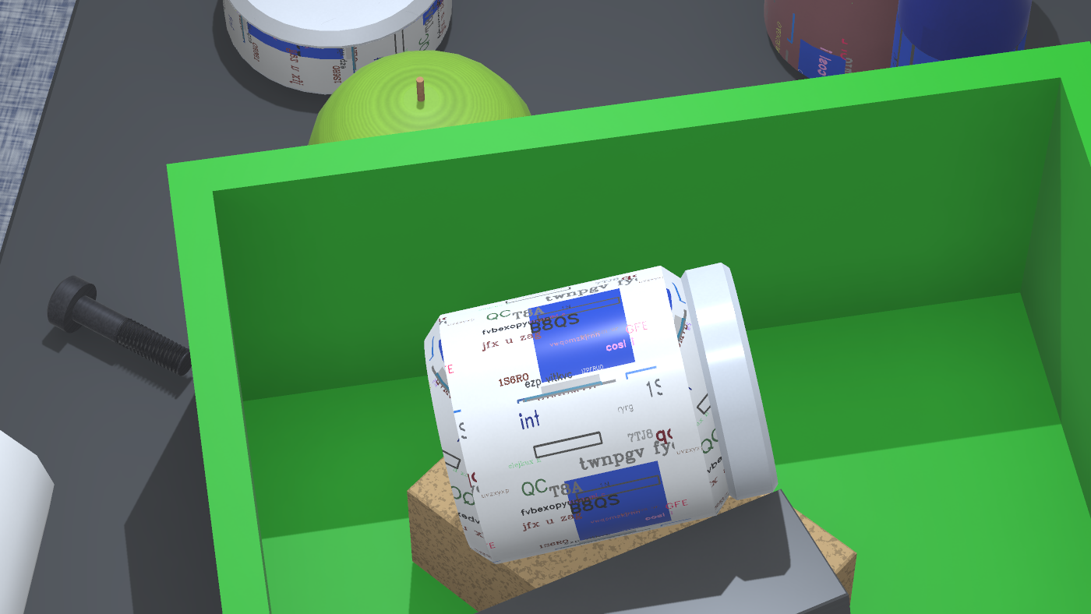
> What's the distance to the spot at pixel (112, 224) from the camera position (cm)? A rough figure will do. Use a full sentence.
Seen from the camera, the spot at pixel (112, 224) lies at a depth of 117 cm.
> what depth is the jar near (598, 411) at
Give it in cm. A rough figure will do. Use a full sentence.
Measured from the camera, the jar near (598, 411) is 95 cm away.
> How far back from the lens is the bolt near (112, 325) (cm)? A rough figure will do. Use a full sentence.
The range from the camera to the bolt near (112, 325) is 112 cm.
> Depth comparison between the spot at pixel (791, 72) and the spot at pixel (528, 516): which is farther? Use a full sentence.
Out of the spot at pixel (791, 72) and the spot at pixel (528, 516), the one further from the camera is the spot at pixel (791, 72).
> closer to camera: the spot at pixel (616, 107) or the spot at pixel (1033, 33)? Use a full sentence.
Of the spot at pixel (616, 107) and the spot at pixel (1033, 33), the one in front from the camera's view is the spot at pixel (616, 107).
> How far is the spot at pixel (768, 380) from me, looking through this camera (cm)? A rough figure will do. Use a full sentence.
The spot at pixel (768, 380) appears at a camera distance of 112 cm.
> What's the depth to the spot at pixel (676, 272) (cm)? A rough figure will do. Use a full sentence.
Looking through the camera, the spot at pixel (676, 272) is about 110 cm away.
> How far off is the jar near (598, 411) from the bolt near (112, 325) (cm)? A rough figure will do. Use a full sentence.
The segment joining the bolt near (112, 325) and the jar near (598, 411) has a length of 24 cm.
